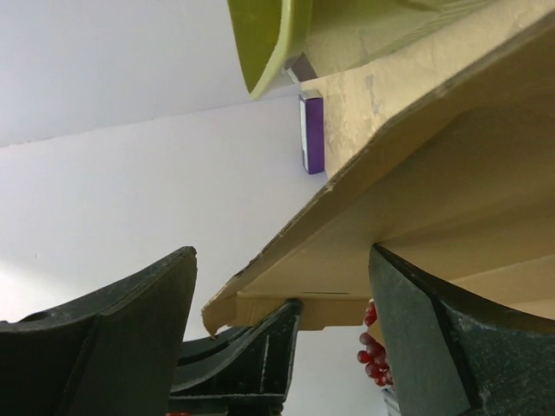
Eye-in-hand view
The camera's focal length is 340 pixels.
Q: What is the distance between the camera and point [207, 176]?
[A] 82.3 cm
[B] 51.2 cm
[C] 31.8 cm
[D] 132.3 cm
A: [A] 82.3 cm
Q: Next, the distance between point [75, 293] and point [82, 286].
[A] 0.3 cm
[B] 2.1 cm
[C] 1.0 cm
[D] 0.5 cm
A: [B] 2.1 cm
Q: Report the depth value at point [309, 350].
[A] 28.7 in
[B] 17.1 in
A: [A] 28.7 in
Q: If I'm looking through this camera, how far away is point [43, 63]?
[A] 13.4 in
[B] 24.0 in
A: [B] 24.0 in
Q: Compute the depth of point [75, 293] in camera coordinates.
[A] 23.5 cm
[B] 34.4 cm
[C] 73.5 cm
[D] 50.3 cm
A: [C] 73.5 cm
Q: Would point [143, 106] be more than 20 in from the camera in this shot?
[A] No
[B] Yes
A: [B] Yes
